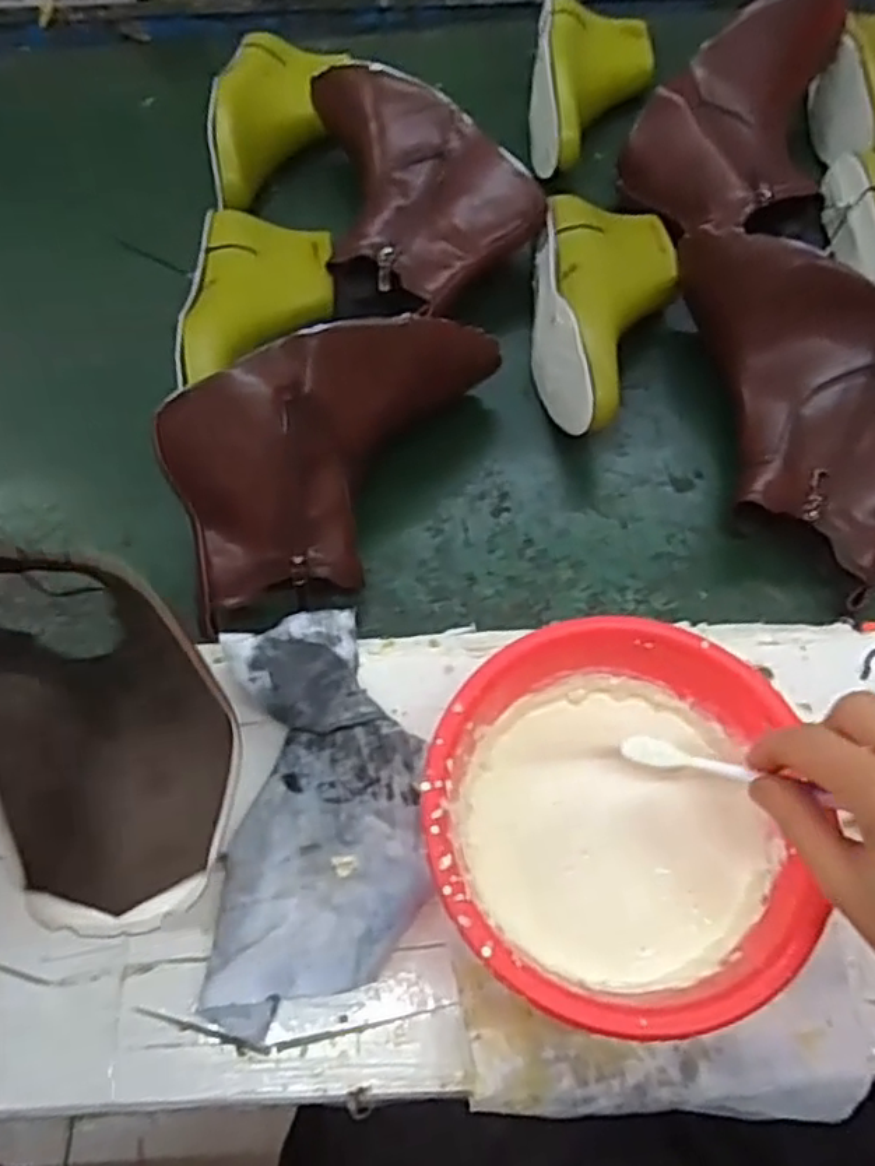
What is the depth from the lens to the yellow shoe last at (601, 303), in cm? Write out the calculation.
Edge pixels: (623, 213), (568, 435)
Physical size across the view ≈ 17.3 cm
Apparent size = √((623 − 568)² + (435 − 213)²) = 229 px
Focal length ≈ 840 px
Depth = focal length × physical size / apparent size = 840 × 17.3 / 229 = 63.5 cm
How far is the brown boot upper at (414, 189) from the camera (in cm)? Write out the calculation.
Edge pixels: (361, 60), (361, 317)
Physical size across the view ≈ 21.3 cm
Apparent size = 317 − 60 = 257 px
Depth = focal length × physical size / apparent size = 840 × 21.3 / 257 = 69.6 cm
